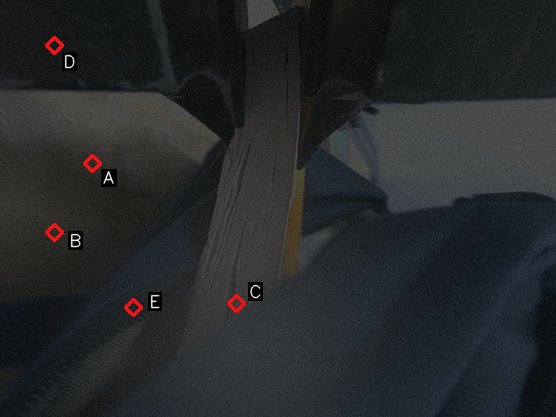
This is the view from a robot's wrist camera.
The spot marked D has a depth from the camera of 0.031 m.
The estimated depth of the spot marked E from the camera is 0.095 m.
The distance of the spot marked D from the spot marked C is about 0.077 m.
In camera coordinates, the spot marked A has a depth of 0.172 m.
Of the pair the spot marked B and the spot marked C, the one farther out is the spot marked B.
